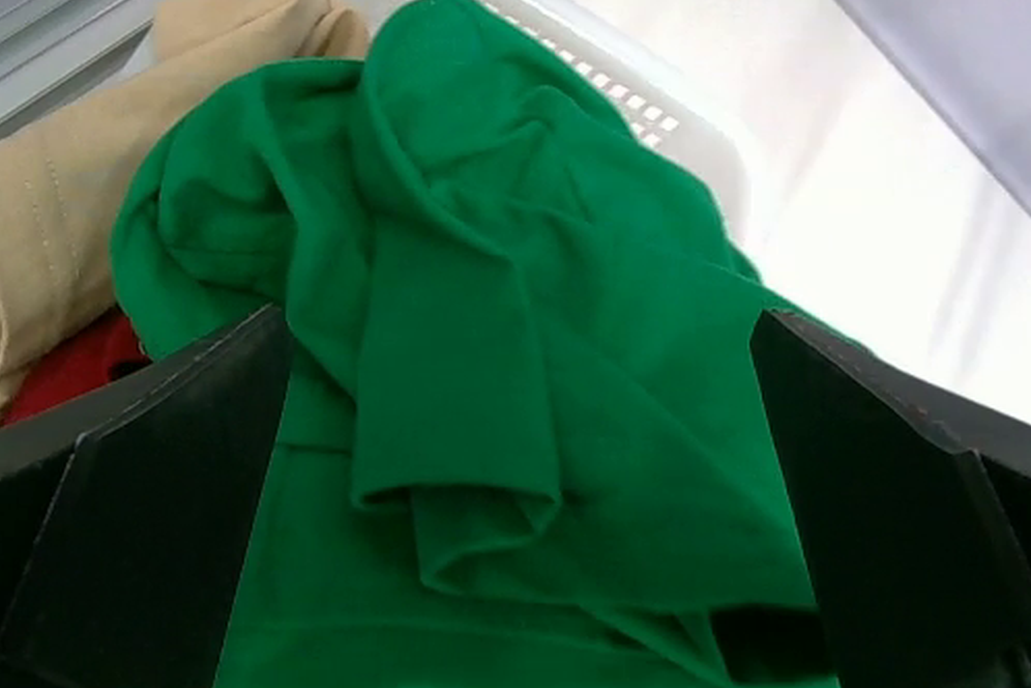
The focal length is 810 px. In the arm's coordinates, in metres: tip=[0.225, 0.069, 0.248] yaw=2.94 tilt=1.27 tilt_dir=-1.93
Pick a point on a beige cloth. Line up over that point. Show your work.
Beige cloth: pixel (44, 189)
Spot straight below the gripper: (454, 365)
Error right in the picture ≈ -0.092 m
Error up in the picture ≈ 0.050 m
Picture right, in the arm's axes = (cos(yaw), sin(yaw)) = (cos(2.94), sin(2.94)) = (-0.980, 0.200)
Picture up, in the arm's axes = (-sin(yaw), cos(yaw)) = (-0.200, -0.980)
Move = error right × picture right + error up × picture up = -0.092 × (-0.980, 0.200) + 0.050 × (-0.200, -0.980) = (0.080, -0.067) m
New position = tip + move = (0.225, 0.069) + (0.080, -0.067) = (0.305, 0.002) m
Length of the move = √(0.080² + (-0.067)²) = 0.104 m
Lined up to begin with (within 0.02 m)? 0.104 ≥ 0.02, so no
